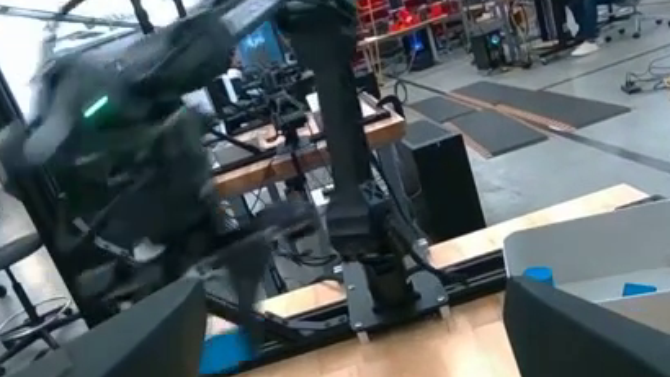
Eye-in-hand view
Query: Report the depth value at the surface at (442, 328).
Result: The camera is 62 cm from the surface at (442, 328).
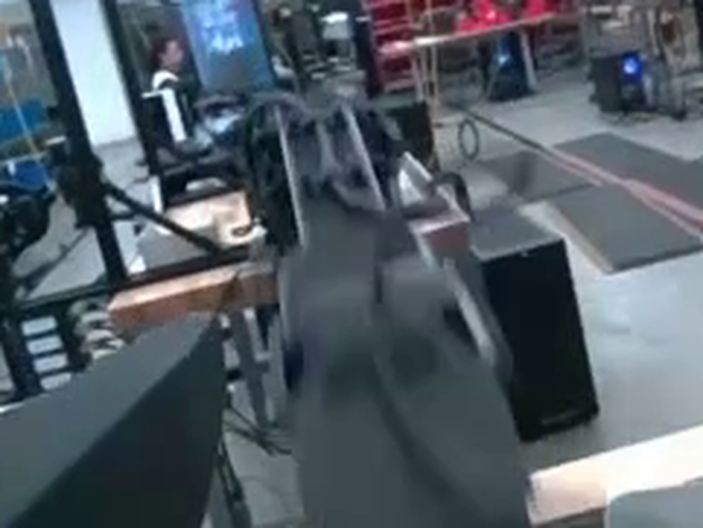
Query: Report the depth value at the surface at (456, 80).
Result: The camera is 560 cm from the surface at (456, 80).
